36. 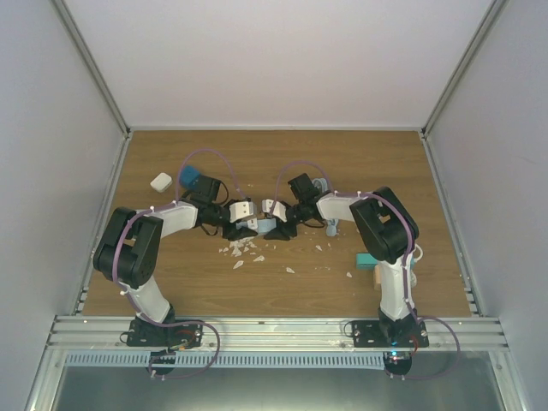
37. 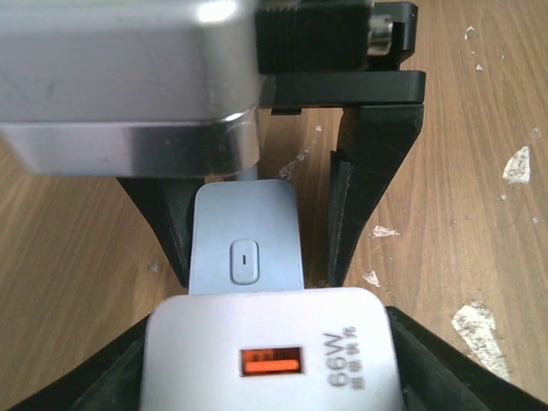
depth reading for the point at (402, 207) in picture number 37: 171mm.
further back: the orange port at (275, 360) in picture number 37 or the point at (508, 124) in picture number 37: The point at (508, 124) in picture number 37.
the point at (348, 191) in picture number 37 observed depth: 115mm.
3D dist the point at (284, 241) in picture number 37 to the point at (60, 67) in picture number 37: 100mm.
